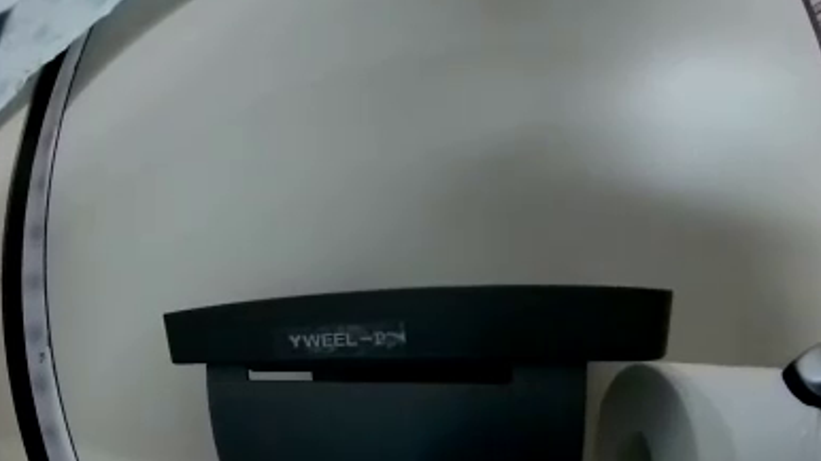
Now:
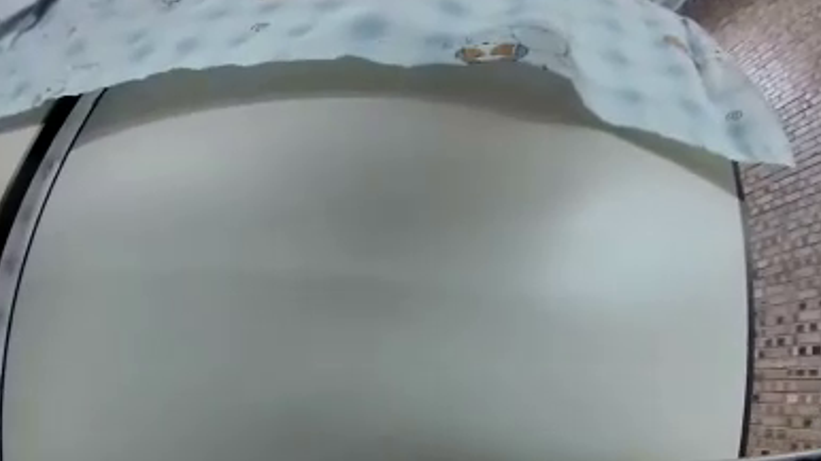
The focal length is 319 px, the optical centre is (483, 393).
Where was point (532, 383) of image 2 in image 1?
[572, 130]
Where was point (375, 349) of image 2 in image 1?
[372, 126]
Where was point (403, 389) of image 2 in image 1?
[408, 160]
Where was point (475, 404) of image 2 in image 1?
[500, 161]
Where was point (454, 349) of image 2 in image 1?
[464, 105]
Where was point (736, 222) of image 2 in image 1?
out of view
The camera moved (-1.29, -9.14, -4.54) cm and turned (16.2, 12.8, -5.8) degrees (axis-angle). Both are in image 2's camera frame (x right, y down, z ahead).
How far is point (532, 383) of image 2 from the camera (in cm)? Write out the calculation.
In image 1: (572, 130)
Lens distortion: too large to triangulate
Depth by eye ≈ 24.2 cm
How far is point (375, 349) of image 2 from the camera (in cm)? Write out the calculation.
In image 1: (372, 126)
Lens distortion: too large to triangulate
Depth by eye ≈ 22.5 cm
